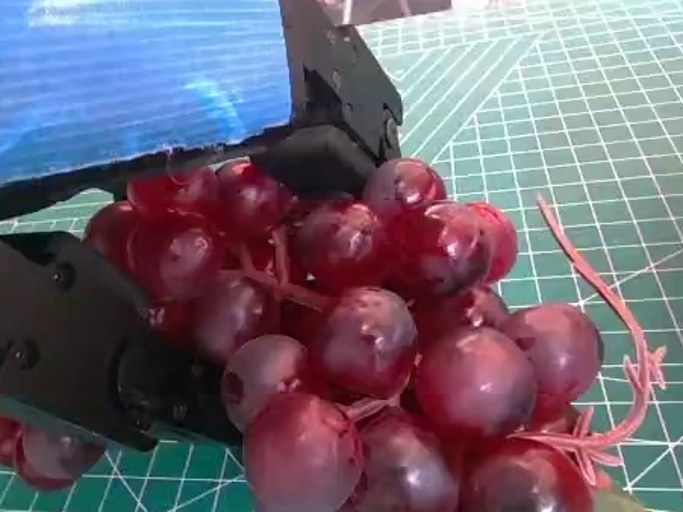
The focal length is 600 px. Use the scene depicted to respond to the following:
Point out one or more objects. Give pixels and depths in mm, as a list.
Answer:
- grapes [388, 355]: 91 mm

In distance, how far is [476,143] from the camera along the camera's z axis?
216mm

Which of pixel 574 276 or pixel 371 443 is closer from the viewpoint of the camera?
pixel 371 443

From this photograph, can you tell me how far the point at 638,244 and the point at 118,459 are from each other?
0.477 feet

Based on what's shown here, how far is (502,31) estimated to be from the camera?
0.281 meters

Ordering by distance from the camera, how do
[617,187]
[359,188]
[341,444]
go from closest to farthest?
[341,444], [359,188], [617,187]

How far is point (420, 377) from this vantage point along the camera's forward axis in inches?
3.73

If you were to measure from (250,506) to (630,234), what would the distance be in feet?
0.402

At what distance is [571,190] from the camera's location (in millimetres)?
187

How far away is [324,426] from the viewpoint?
85mm

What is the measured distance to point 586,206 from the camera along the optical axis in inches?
7.09

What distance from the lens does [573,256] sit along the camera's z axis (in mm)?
161

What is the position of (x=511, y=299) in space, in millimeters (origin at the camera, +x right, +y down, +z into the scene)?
(44, 11, 159)

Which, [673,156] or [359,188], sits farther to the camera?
[673,156]

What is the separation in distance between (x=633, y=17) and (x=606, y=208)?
0.445 ft

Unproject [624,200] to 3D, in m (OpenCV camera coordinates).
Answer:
(0.082, -0.016, 0.179)

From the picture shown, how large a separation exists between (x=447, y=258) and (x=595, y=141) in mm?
127

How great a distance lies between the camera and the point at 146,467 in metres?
0.137
